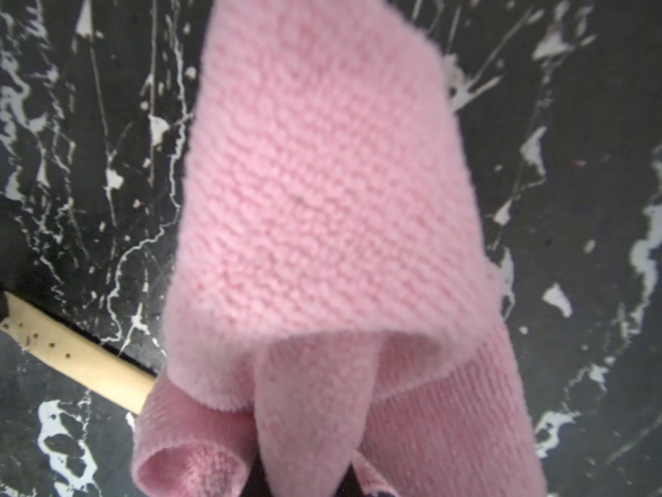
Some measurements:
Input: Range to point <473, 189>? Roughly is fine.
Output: 8 cm
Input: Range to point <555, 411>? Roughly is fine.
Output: 10 cm
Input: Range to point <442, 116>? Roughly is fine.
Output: 7 cm
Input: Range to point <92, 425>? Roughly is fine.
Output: 10 cm
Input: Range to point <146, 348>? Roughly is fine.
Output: 10 cm
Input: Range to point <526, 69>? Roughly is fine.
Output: 8 cm
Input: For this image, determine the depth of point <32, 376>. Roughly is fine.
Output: 10 cm
